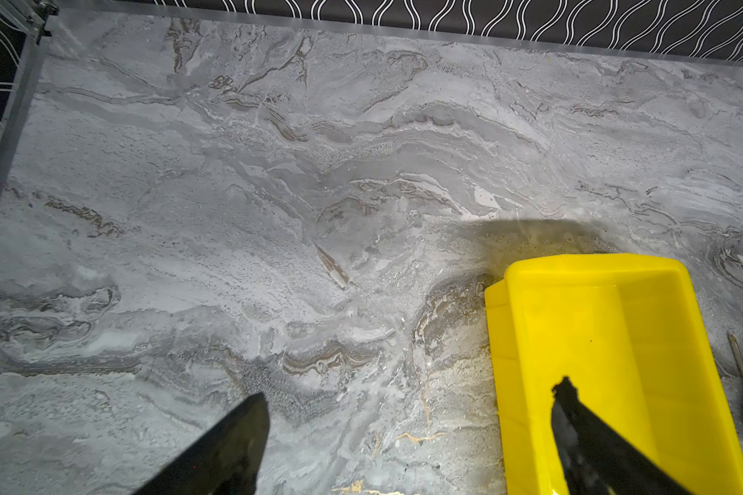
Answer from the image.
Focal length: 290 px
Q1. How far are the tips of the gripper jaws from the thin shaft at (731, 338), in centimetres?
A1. 43.2cm

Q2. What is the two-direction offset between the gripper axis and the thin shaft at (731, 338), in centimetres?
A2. 36.0cm right / 14.5cm down

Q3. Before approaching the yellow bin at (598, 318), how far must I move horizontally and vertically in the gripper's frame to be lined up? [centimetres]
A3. 20.1cm right / 11.9cm down

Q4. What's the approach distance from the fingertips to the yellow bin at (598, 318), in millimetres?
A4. 192mm

